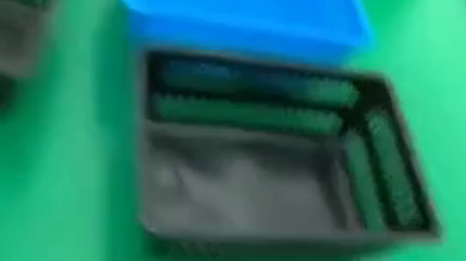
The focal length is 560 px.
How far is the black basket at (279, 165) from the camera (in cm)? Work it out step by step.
Physical size ≈ 14.7 cm
Edge pixels: (141, 151), (411, 151)
Size in the image = 411 − 141 = 270 px
Distance = focal length × physical size ÷ size in the image = 560 × 14.7 ÷ 270 = 30.5 cm
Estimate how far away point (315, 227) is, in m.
0.314
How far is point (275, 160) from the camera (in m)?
0.330
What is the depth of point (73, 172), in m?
0.289
